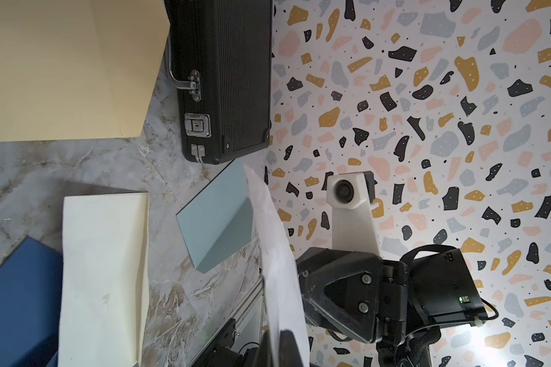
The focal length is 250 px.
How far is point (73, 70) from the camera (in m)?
0.220
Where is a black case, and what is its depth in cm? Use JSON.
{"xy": [221, 22], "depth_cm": 30.7}
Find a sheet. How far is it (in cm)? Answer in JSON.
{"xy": [106, 234], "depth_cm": 25.9}
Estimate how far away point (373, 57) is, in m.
0.591
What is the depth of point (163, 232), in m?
0.350
